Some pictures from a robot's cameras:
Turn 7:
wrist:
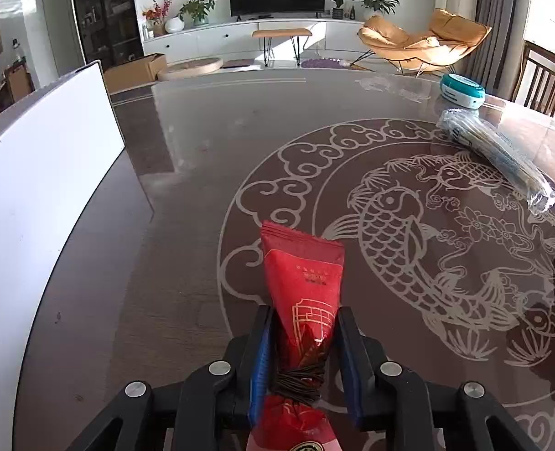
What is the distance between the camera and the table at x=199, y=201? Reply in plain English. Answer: I'd say 0.212 meters.
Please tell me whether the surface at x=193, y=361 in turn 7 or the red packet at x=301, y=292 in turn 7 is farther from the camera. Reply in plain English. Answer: The farther one is the surface at x=193, y=361 in turn 7.
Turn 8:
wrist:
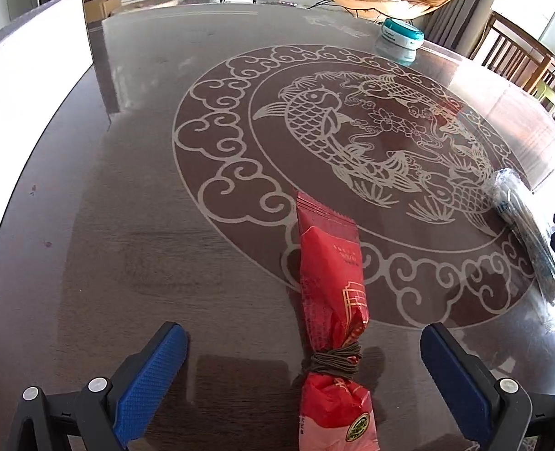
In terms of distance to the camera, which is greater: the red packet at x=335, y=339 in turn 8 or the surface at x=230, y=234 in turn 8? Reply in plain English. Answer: The surface at x=230, y=234 in turn 8, it's more distant.
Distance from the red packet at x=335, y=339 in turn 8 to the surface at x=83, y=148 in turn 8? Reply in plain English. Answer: 0.227 meters
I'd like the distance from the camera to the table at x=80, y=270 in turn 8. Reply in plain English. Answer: Roughly 0.135 meters.
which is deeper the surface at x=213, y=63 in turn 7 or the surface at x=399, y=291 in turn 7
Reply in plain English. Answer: The surface at x=213, y=63 in turn 7 is further away.
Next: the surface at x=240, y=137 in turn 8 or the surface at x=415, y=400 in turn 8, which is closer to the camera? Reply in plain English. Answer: The surface at x=415, y=400 in turn 8.
